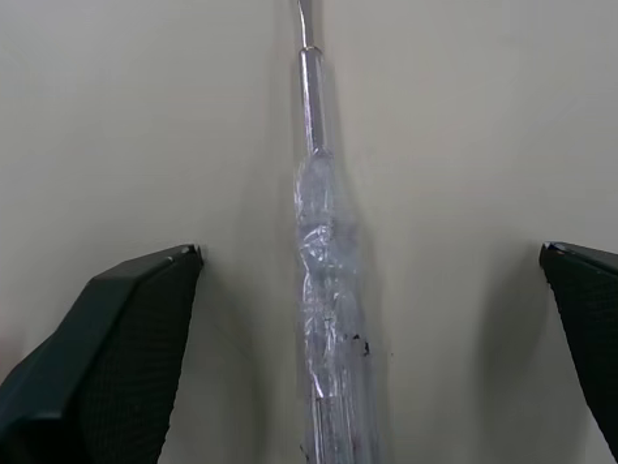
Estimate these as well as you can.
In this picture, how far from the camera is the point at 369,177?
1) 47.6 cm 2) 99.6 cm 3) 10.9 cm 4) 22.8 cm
3
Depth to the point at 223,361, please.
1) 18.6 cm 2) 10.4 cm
2
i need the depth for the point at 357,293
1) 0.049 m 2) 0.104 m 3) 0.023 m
2
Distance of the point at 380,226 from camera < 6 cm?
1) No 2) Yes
1
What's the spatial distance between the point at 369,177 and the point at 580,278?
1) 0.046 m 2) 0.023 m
1
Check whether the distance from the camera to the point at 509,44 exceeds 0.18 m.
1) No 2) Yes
1
